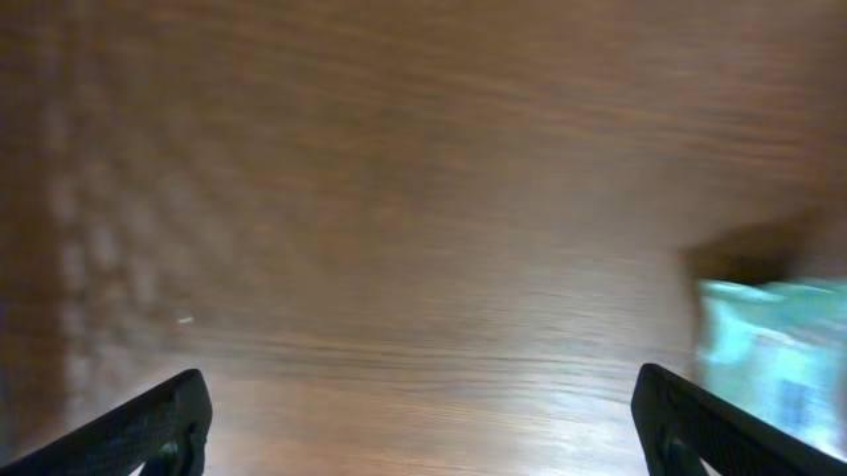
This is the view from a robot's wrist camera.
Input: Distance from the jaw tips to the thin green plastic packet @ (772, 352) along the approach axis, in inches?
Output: 4.9 in
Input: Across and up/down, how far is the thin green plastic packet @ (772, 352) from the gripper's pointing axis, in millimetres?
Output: right by 205 mm, down by 97 mm
